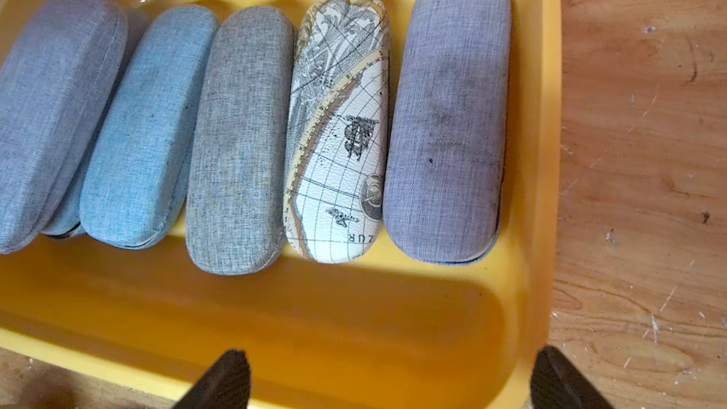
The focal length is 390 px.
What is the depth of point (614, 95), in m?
0.227
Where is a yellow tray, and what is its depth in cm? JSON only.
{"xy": [390, 348], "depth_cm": 21.4}
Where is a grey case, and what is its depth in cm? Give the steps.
Location: (444, 177)
Opposite edges: (394, 114), (505, 123)
Size in the image = √((505 − 394)² + (123 − 114)²) = 111 px
Physical size ≈ 6.0 cm
Distance from the camera = focal length × physical size ÷ size in the image = 390 × 6.0 ÷ 111 = 21.1 cm
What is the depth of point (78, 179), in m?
0.255
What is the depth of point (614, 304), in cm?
19.9
